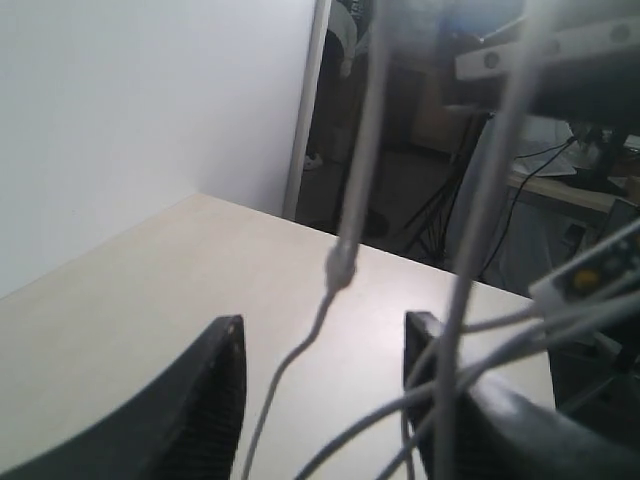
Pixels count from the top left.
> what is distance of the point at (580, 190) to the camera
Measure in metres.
1.69 m
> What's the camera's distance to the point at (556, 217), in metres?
2.05 m
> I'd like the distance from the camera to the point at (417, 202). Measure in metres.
3.45 m
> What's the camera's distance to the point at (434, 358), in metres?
0.09 m
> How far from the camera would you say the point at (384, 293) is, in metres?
0.82 m
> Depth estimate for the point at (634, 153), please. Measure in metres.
1.71 m
